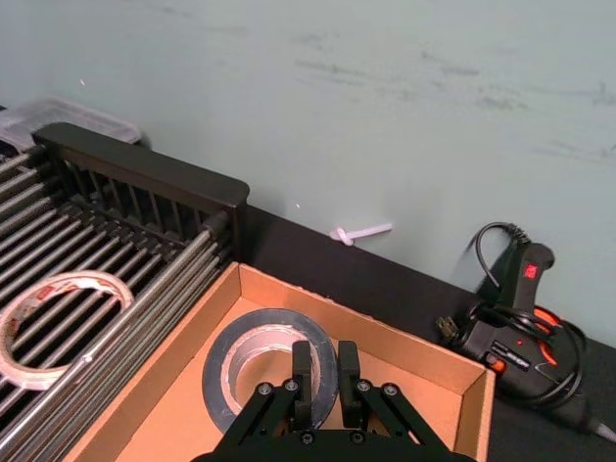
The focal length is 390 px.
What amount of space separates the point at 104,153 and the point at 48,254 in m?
0.110

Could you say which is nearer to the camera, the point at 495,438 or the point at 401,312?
the point at 495,438

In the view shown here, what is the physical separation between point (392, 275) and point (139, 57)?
33.2 cm

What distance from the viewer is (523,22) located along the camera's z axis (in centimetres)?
22.8

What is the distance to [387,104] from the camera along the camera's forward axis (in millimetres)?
296

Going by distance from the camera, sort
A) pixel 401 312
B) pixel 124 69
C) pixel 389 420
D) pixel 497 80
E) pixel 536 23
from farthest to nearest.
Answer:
pixel 124 69 > pixel 401 312 > pixel 497 80 > pixel 536 23 > pixel 389 420

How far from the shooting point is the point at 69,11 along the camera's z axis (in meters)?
0.397

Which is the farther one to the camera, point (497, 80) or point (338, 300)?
point (338, 300)

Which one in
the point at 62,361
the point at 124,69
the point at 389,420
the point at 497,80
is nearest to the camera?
the point at 389,420

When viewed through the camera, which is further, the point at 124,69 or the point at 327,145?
the point at 124,69

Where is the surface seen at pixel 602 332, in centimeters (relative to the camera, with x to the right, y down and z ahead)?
(25.4, 8.7, 32.6)

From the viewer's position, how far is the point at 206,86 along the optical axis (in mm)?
370

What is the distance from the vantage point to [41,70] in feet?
1.573

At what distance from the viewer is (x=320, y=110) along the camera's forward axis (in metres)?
0.326

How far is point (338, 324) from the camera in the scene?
0.297m

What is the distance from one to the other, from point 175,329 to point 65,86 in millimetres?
387

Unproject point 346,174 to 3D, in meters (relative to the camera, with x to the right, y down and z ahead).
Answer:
(0.035, -0.051, 0.353)

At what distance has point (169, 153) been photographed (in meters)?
0.454

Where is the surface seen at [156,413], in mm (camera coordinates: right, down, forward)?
(-102, 123, 257)

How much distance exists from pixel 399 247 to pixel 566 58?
7.78 inches

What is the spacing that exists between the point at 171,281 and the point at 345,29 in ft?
0.709

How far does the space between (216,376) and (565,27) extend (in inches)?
10.54

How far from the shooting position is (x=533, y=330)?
0.267 m
